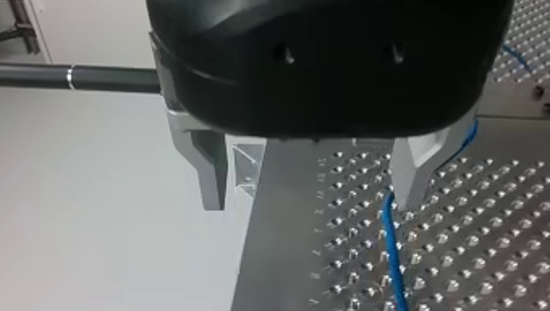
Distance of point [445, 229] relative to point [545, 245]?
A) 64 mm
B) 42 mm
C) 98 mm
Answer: A) 64 mm
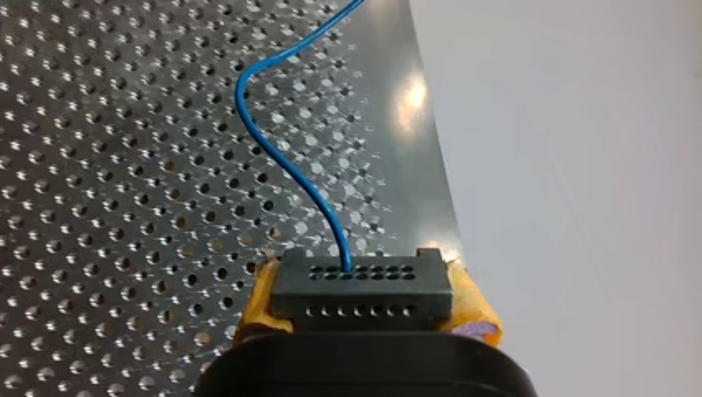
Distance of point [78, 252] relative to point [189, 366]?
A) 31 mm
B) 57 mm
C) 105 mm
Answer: C) 105 mm
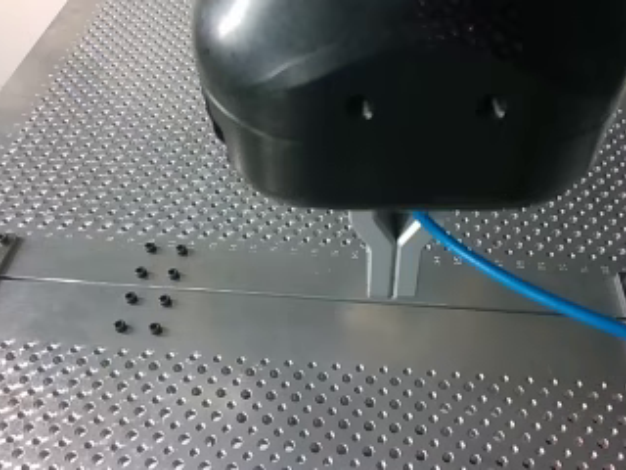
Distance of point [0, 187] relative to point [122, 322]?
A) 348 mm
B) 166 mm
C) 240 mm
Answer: C) 240 mm
